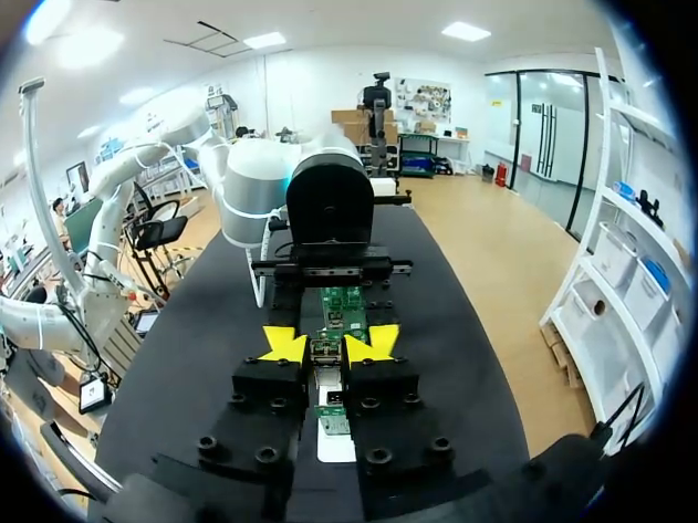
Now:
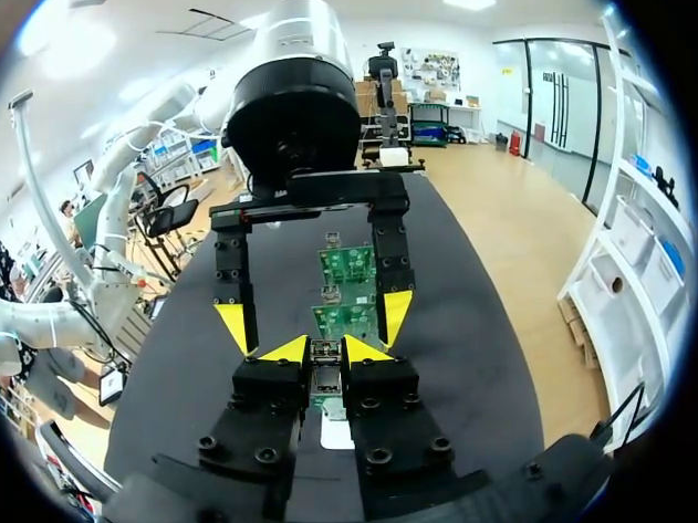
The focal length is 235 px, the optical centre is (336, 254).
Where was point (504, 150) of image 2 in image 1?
[490, 181]
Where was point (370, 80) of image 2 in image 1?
[363, 109]
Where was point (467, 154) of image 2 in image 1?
[453, 185]
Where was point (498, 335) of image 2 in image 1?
[480, 356]
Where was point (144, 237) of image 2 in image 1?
[132, 249]
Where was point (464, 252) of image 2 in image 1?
[448, 282]
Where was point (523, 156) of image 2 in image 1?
[509, 187]
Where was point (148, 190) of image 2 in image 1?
[138, 201]
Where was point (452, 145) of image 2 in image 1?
[439, 176]
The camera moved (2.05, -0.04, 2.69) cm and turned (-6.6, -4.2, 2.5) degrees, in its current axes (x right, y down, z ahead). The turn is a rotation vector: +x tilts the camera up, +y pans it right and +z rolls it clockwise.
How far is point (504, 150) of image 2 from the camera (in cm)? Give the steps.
Same point in image 1: (490, 181)
Lens distortion: too large to triangulate
Depth by eye: about 306.1 cm
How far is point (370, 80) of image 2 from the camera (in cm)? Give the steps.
Same point in image 1: (363, 109)
Lens distortion: too large to triangulate
Depth by eye: about 253.0 cm
